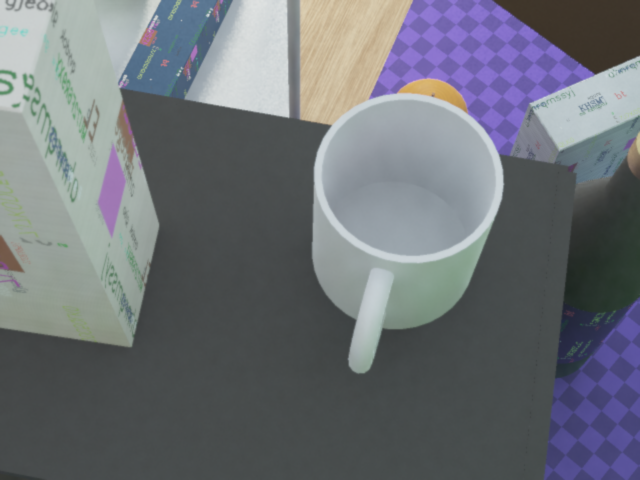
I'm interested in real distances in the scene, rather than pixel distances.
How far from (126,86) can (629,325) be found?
1.429 ft

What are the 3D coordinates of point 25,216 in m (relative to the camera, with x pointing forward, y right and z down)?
(0.385, -0.104, -0.008)

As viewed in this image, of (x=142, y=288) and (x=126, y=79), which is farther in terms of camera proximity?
(x=126, y=79)

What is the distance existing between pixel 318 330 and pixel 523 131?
28.8 cm

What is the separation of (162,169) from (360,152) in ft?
0.355

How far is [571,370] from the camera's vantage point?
2.671 ft

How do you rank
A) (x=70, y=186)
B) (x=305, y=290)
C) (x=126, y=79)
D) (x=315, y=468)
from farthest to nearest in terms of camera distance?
(x=126, y=79) > (x=305, y=290) > (x=315, y=468) > (x=70, y=186)

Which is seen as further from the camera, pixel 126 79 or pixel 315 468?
pixel 126 79

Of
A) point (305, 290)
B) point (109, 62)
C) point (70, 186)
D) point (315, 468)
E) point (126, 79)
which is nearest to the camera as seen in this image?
point (70, 186)

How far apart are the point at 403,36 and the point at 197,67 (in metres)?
0.180

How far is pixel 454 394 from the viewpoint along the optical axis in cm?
51.1

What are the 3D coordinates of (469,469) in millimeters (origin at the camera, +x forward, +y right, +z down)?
(497, 68, 104)

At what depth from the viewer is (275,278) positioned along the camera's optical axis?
0.532 meters

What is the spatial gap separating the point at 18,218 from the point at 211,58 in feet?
1.819

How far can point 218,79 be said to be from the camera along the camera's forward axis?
3.001 ft

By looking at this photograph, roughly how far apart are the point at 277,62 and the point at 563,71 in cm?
24.4

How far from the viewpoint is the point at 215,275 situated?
53.2 centimetres

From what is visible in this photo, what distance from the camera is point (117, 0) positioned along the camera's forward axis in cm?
94.4

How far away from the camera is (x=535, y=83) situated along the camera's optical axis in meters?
0.928

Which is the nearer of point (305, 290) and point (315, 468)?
point (315, 468)

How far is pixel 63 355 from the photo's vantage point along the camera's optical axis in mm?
515

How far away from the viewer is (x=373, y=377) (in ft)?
1.684

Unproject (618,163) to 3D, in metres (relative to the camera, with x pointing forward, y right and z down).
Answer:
(0.785, 0.214, -0.055)
